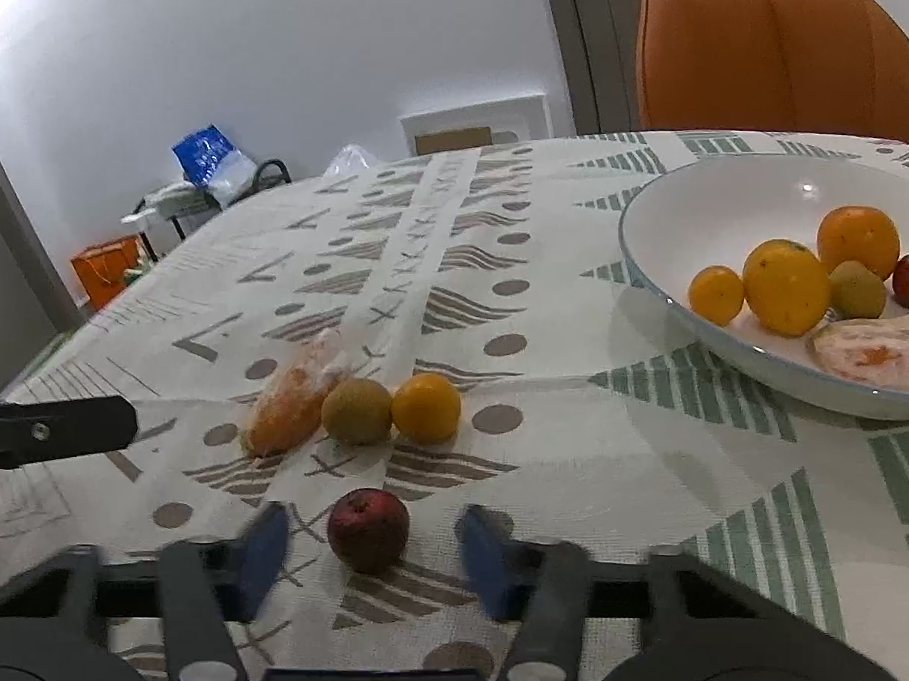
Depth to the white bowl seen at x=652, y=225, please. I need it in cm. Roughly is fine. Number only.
23

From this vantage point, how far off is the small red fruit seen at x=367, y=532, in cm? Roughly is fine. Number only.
16

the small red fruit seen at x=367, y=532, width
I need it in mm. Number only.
25

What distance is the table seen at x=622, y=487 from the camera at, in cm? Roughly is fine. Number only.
16

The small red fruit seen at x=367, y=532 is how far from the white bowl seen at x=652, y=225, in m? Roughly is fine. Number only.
0.19

